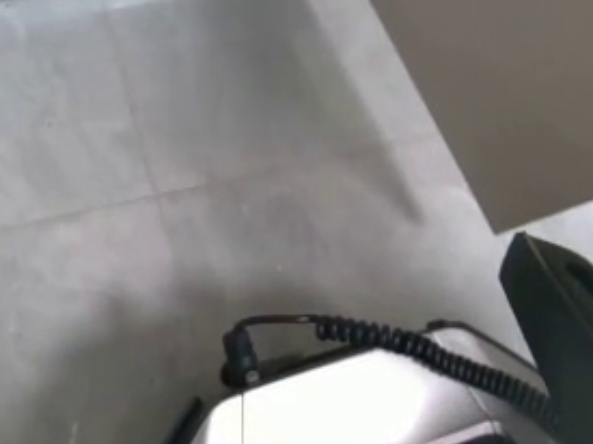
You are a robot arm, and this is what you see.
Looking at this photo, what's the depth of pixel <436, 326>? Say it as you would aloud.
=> sixty centimetres
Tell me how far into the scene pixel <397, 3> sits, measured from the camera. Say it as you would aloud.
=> seventy-four centimetres
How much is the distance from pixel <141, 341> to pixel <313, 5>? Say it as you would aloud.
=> forty-six centimetres
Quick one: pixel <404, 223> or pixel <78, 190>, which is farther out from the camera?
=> pixel <404, 223>
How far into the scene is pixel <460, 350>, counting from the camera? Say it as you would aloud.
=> fifty-nine centimetres
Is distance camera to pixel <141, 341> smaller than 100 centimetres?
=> yep
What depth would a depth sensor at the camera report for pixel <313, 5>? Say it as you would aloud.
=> eighty-nine centimetres
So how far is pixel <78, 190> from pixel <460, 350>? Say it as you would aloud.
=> forty-three centimetres
